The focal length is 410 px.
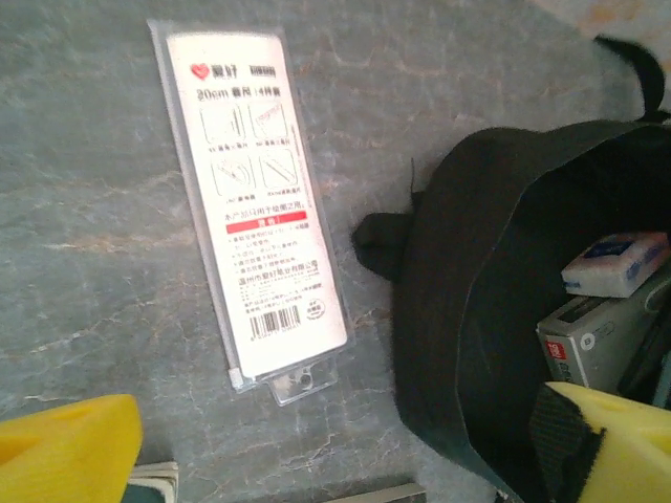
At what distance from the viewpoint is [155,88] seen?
0.812 ft

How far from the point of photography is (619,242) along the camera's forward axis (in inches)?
14.04

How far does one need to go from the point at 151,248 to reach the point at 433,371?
179 millimetres

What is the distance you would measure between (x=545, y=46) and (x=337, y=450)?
1.402 ft

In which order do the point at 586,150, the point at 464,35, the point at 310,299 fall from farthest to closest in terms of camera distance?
the point at 464,35
the point at 310,299
the point at 586,150

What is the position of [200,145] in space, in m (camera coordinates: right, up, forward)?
(-0.079, 0.065, 0.250)

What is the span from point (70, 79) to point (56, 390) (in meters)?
0.17

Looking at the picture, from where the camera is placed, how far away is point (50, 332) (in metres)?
0.22

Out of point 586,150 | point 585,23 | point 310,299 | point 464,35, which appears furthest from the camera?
point 585,23

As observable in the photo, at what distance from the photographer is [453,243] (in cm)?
24.3

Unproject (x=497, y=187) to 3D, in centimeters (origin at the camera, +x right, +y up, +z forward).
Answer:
(9.3, 3.6, 22.9)

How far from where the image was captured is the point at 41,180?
0.22 metres

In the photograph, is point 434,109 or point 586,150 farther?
point 434,109

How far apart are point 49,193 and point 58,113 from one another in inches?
1.76

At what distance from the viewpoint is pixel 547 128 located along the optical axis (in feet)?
1.33

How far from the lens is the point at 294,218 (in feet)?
0.90

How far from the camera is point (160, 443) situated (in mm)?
235

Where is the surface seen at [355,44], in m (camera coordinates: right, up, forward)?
(0.019, 0.159, 0.313)

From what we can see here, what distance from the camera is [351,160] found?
0.30m

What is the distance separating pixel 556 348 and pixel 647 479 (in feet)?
1.00

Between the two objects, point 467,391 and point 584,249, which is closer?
point 467,391

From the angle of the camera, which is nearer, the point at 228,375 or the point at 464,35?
the point at 228,375

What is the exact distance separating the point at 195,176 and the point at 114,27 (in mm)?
97
